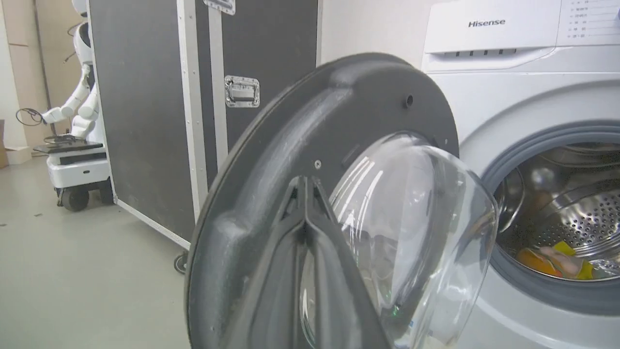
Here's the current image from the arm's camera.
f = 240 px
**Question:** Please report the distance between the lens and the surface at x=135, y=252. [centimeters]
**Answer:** Around 112.9 centimeters.

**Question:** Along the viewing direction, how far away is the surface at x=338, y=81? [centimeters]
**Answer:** The surface at x=338, y=81 sits about 21.0 centimeters away.

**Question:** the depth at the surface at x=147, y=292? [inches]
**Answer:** Depth: 34.7 inches.

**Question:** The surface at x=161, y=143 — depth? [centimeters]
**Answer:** Estimated at 80.9 centimeters.

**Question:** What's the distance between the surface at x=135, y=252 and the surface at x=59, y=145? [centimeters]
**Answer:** Best guess: 91.7 centimeters.

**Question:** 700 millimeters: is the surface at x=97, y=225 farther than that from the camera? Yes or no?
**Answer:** yes

